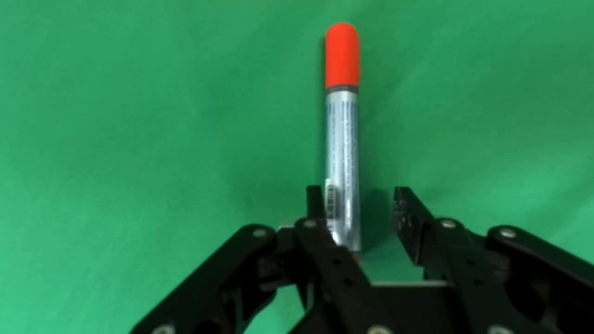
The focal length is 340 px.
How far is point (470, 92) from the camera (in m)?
0.188
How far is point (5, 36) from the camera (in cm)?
22.9
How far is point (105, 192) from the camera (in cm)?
20.8
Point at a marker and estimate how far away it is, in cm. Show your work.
Position in the image: (342, 149)
Edges: (326, 138), (358, 138)
Span in pixels = 358 - 326 = 32 px
True span ≈ 1.7 cm
Depth = focal length × true span / span in pixels = 340 × 1.7 / 32 = 18.1 cm
